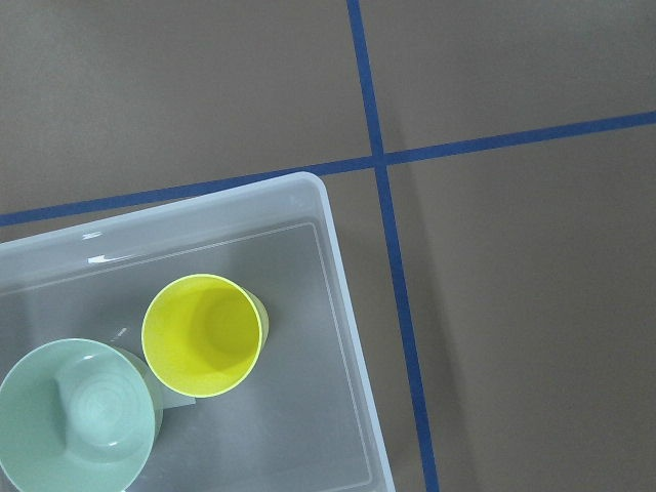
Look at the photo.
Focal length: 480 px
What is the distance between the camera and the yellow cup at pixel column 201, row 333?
37.0 cm
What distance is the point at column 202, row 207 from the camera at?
30.7 cm
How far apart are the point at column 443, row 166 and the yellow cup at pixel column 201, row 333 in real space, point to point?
23.7 cm
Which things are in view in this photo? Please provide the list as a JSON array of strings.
["yellow cup", "pale green cup", "translucent plastic bin", "grey-brown surface", "blue lines on the surface"]
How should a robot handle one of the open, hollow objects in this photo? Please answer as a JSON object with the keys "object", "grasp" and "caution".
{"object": "yellow cup", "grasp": "Approach from above and pinch the rim, with one finger inside and one outside.", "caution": "Use gentle force and avoid knocking the neighbouring cup."}
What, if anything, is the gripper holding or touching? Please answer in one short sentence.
No gripper is visible in the photo, and nothing is seen being held or touched by one.
